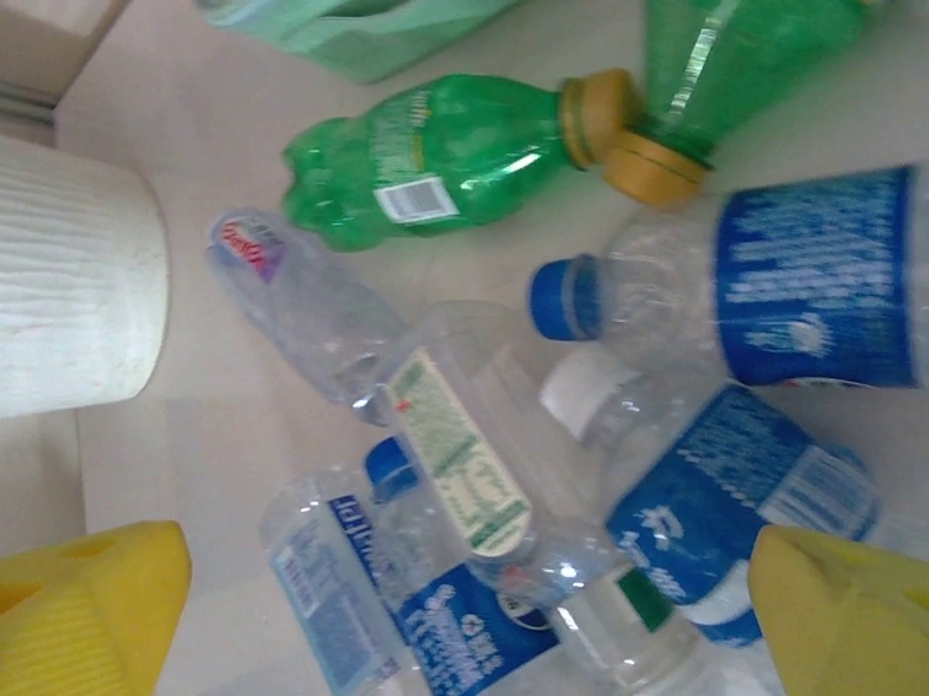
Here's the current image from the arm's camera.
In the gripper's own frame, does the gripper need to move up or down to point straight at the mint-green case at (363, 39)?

It's up.

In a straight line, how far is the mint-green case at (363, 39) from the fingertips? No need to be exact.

24 centimetres.

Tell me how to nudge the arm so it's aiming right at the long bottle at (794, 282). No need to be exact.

Right 8 centimetres and up 3 centimetres.

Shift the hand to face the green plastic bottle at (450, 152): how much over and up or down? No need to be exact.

Left 1 centimetre and up 4 centimetres.

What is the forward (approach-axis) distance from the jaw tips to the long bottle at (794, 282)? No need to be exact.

6 centimetres.

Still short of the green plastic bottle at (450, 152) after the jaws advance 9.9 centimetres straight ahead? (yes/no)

Yes.

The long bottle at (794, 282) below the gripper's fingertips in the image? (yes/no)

No.

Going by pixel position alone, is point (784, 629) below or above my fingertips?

Point (784, 629) appears below the fingertips in the photo.

